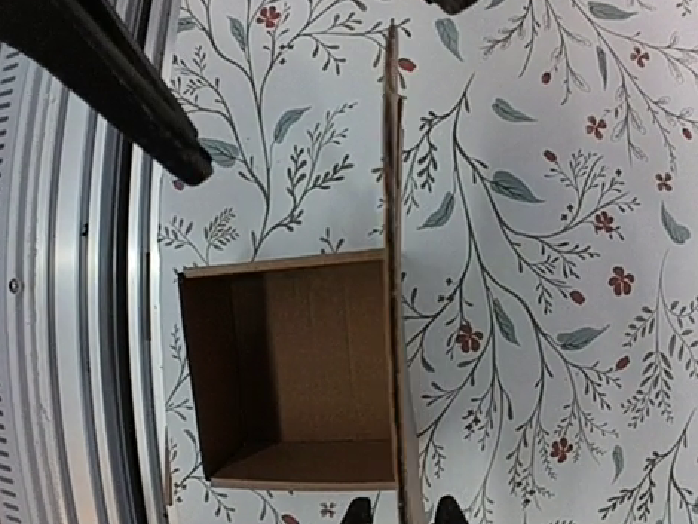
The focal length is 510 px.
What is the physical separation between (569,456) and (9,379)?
38.3cm

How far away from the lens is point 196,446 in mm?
292

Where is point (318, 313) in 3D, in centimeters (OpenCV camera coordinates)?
(-1.7, 2.8, 27.7)

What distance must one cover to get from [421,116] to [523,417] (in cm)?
18.3

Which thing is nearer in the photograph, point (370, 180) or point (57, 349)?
point (370, 180)

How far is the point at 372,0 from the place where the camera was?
11.43 inches

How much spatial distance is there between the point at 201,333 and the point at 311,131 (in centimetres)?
13.1

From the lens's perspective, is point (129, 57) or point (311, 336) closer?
point (129, 57)

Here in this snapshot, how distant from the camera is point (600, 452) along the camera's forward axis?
26.0cm

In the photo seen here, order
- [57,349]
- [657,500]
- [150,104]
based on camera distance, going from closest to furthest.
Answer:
[150,104] → [657,500] → [57,349]

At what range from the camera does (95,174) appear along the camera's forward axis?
12.15 inches

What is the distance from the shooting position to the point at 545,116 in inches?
10.76

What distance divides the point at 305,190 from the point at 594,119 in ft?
0.583

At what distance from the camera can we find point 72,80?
6.7cm

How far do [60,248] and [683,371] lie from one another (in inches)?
16.16

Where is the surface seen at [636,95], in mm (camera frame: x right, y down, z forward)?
(176, -104, 266)

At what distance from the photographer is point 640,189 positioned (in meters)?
0.264

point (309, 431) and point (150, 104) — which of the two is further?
point (309, 431)

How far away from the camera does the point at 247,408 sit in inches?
11.04

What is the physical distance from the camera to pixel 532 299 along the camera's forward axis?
270 mm

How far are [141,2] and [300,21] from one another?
127mm

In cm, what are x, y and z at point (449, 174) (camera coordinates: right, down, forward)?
(5.6, -5.0, 27.9)

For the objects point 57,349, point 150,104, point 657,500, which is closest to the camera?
point 150,104
